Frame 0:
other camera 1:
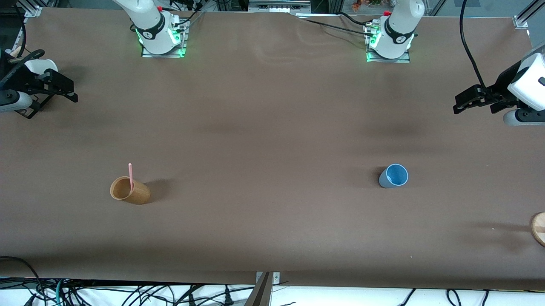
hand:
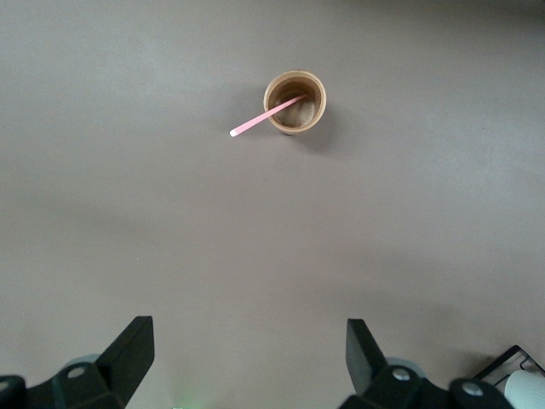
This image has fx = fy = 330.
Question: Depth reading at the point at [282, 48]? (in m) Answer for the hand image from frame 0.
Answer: 0.536 meters.

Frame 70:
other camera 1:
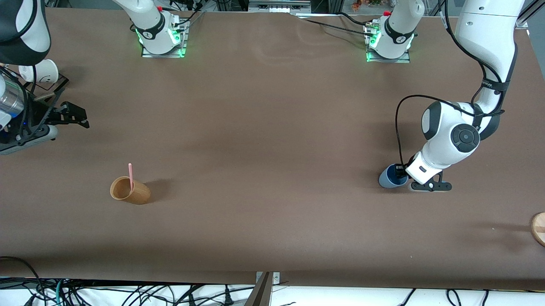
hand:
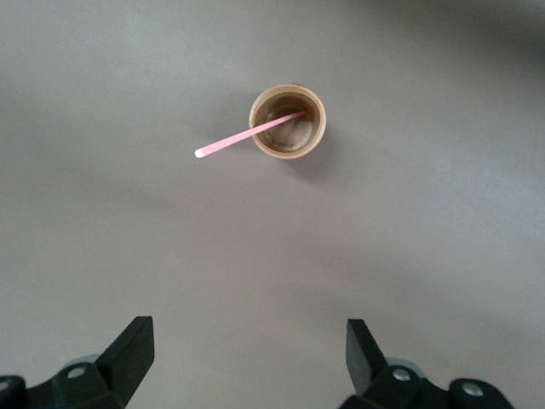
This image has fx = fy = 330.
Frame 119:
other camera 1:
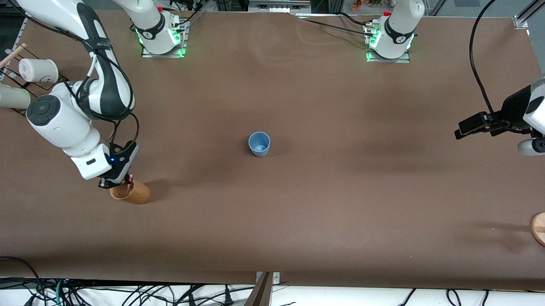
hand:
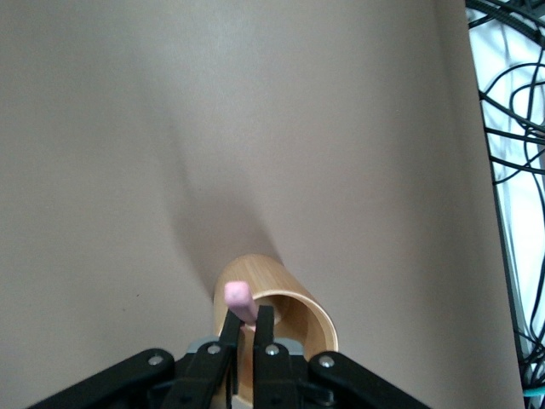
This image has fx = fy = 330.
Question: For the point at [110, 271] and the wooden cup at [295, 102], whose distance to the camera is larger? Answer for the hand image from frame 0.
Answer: The point at [110, 271].

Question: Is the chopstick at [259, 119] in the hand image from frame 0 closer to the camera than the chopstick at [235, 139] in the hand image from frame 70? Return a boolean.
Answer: False

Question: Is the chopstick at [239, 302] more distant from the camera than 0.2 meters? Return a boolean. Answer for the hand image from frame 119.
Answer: False

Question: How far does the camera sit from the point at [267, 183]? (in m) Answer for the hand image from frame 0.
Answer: 0.577 meters.

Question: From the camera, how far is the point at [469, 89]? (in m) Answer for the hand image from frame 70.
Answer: 0.455 meters.

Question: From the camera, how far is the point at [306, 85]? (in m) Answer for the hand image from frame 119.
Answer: 0.326 meters.

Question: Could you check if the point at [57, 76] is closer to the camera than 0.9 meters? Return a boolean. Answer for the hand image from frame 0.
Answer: True

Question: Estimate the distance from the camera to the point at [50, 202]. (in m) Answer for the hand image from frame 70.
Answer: 0.506 meters.

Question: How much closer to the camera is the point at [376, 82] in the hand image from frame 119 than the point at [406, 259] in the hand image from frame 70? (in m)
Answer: 0.162 meters.

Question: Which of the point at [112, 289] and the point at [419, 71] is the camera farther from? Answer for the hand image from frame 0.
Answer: The point at [112, 289].

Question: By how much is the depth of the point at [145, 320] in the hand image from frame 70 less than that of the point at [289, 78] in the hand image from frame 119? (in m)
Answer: 0.179 meters.

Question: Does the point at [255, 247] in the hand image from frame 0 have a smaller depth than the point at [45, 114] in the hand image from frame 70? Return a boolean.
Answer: False

